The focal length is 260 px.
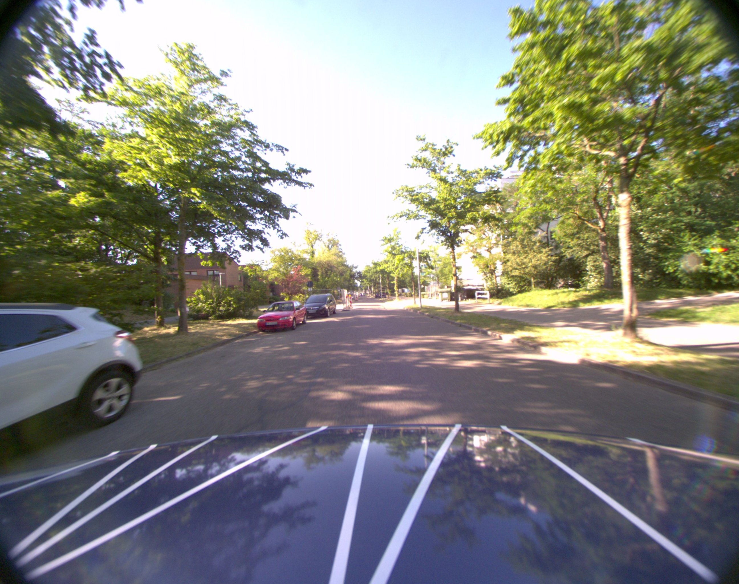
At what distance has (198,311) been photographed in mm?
16089

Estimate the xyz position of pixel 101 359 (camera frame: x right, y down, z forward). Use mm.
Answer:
(-3565, 850, 3439)

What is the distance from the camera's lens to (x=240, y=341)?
10.5 meters

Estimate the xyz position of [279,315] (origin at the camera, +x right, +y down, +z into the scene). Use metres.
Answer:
(-4.24, 0.96, 12.07)

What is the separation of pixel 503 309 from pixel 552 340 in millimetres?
10364

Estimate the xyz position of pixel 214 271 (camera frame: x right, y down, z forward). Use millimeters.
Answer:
(-23747, -3524, 39486)

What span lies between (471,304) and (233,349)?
19835 mm

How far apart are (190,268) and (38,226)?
35792 millimetres

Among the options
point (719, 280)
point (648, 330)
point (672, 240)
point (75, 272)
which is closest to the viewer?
point (648, 330)

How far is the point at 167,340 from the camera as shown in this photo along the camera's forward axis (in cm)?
965

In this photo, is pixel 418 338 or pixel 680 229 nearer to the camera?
pixel 418 338

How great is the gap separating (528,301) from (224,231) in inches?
754

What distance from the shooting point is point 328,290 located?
45069 millimetres

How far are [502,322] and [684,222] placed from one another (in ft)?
40.8

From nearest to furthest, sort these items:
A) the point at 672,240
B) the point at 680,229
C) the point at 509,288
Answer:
1. the point at 680,229
2. the point at 672,240
3. the point at 509,288

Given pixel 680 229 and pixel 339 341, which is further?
pixel 680 229

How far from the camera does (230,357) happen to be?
7669mm

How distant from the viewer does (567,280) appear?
3046 centimetres

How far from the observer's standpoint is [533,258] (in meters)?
19.8

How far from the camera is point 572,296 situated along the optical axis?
1627 cm

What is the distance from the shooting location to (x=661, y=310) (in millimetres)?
11015

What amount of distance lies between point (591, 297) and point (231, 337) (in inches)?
763

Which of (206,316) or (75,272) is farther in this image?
(206,316)
